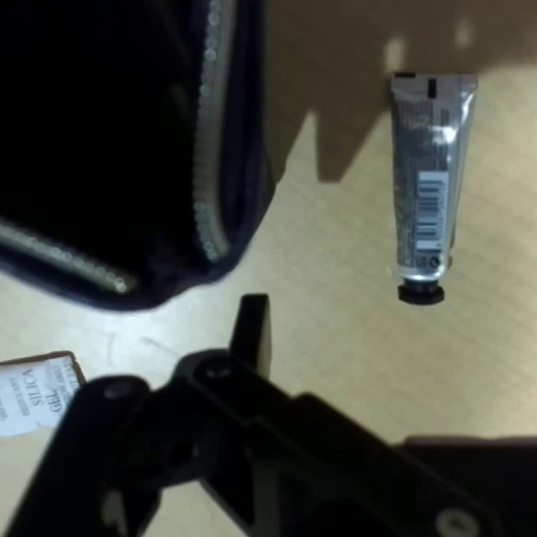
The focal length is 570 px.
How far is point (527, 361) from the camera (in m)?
0.240
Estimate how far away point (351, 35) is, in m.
0.188
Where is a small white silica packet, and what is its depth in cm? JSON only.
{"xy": [19, 394], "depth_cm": 23.5}
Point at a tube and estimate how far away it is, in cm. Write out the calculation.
Pixel: (428, 181)
Edge pixels: (433, 74), (433, 302)
Size in the image = 302 - 74 = 228 px
Real size ~ 8.1 cm
Depth = focal length * real size / size in the image = 570 * 8.1 / 228 = 20.2 cm
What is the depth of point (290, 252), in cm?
21.7
